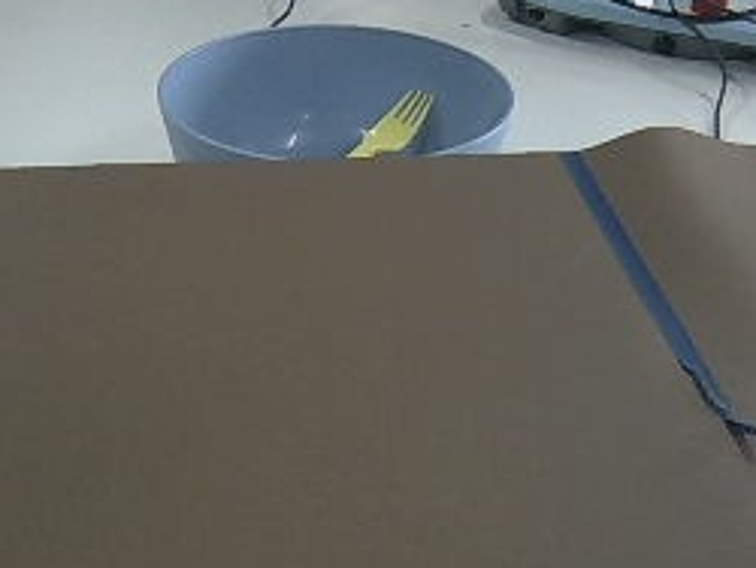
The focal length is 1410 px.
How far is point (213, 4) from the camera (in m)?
1.14
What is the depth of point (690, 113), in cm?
98.9
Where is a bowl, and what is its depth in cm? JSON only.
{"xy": [276, 95], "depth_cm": 83.7}
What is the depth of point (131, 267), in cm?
60.0
